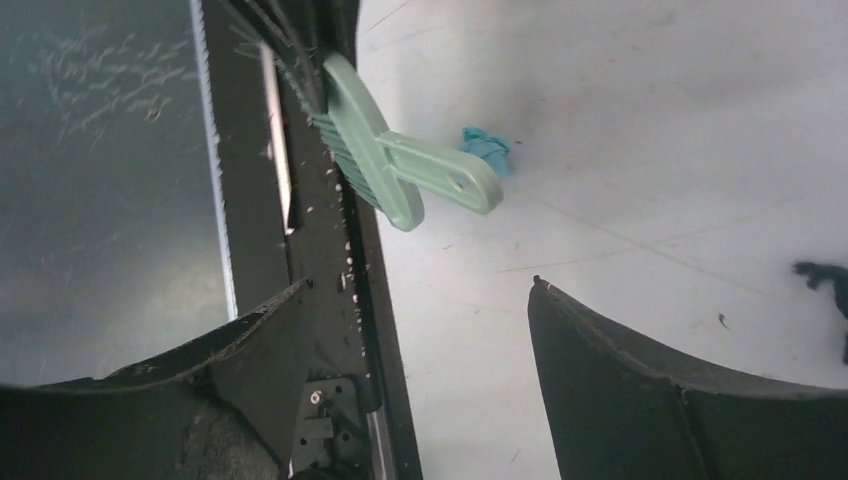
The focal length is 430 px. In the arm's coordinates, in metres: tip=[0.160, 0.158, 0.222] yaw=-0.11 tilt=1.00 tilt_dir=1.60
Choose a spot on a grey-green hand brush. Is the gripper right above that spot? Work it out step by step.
Grey-green hand brush: pixel (390, 162)
Spot straight below the gripper: (478, 283)
Gap right in the image: about -0.027 m
Gap up in the image: about 0.059 m
Image right, in the arm's axes = (cos(yaw), sin(yaw)) = (cos(-0.11), sin(-0.11)) = (0.994, -0.110)
Image up, in the arm's axes = (-sin(yaw), cos(yaw)) = (0.110, 0.994)
Move = gap right * image right + gap up * image up = -0.027 * (0.994, -0.110) + 0.059 * (0.110, 0.994) = (-0.020, 0.062) m
Target = tip + move = (0.160, 0.158) + (-0.020, 0.062) = (0.140, 0.220) m
Distance to move = sqrt((-0.020)^2 + 0.062^2) = 0.065 m
Lined up (within 0.02 m)? 0.065 >= 0.02, so no
